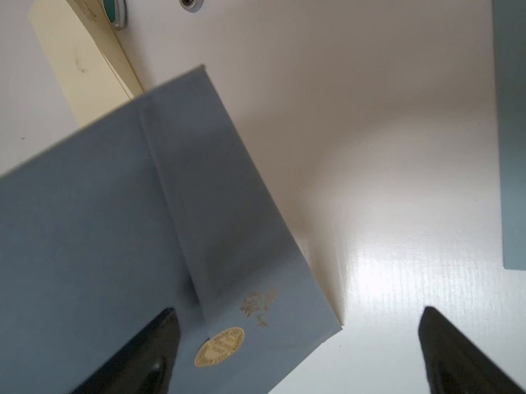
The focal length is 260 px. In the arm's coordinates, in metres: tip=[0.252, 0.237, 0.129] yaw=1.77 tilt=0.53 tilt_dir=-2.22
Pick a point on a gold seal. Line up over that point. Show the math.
Gold seal: at (223, 345)
Going straight down, the gripper lands at: (353, 233)
Gap right in the picture ≈ -0.047 m
Gap up in the picture ≈ -0.030 m
Picture right, in the arm's axes = (cos(yaw), sin(yaw)) = (cos(1.77), sin(1.77)) = (-0.198, 0.980)
Picture up, in the arm's axes = (-sin(yaw), cos(yaw)) = (-0.980, -0.198)
Move = gap right × picture right + gap up × picture up = -0.047 × (-0.198, 0.980) + (-0.030) × (-0.980, -0.198) = (0.039, -0.040) m
Target = tip + move = (0.252, 0.237) + (0.039, -0.040) = (0.291, 0.197) m
Distance to move = √(0.039² + (-0.040)²) = 0.056 m
Lined up to begin with (within 0.02 m)? 0.056 ≥ 0.02, so no
